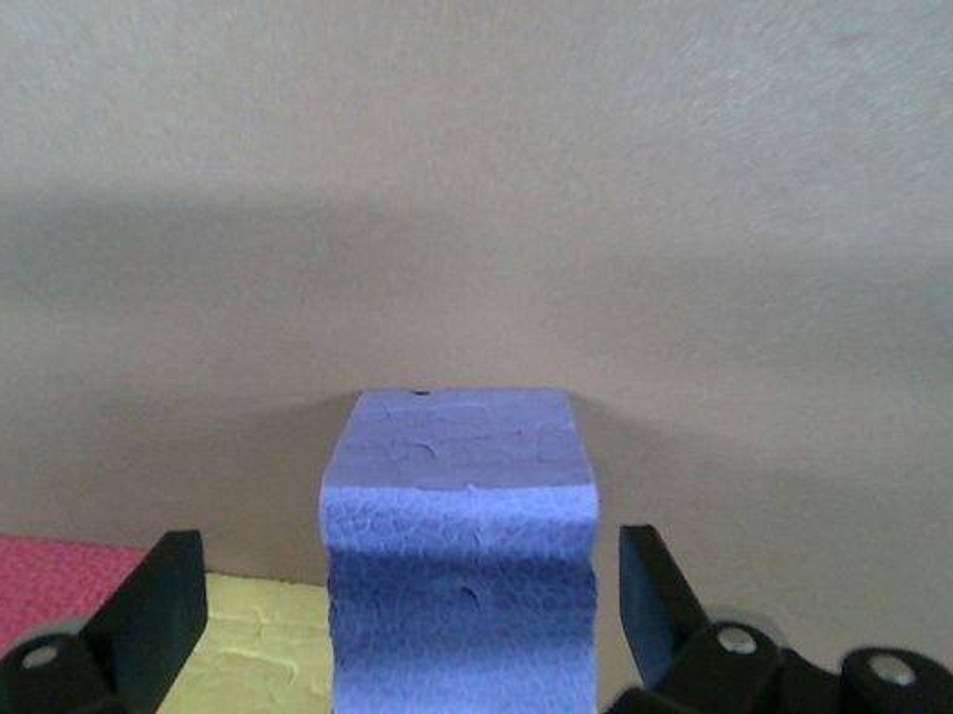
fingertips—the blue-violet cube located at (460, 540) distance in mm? 22 mm
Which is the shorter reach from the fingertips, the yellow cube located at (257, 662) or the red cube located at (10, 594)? the yellow cube
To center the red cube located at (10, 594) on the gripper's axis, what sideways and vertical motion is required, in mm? 119 mm left; 36 mm down
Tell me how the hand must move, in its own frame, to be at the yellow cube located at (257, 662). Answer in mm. 42 mm left; 42 mm down; 15 mm forward
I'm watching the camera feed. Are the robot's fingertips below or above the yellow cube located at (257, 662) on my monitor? above
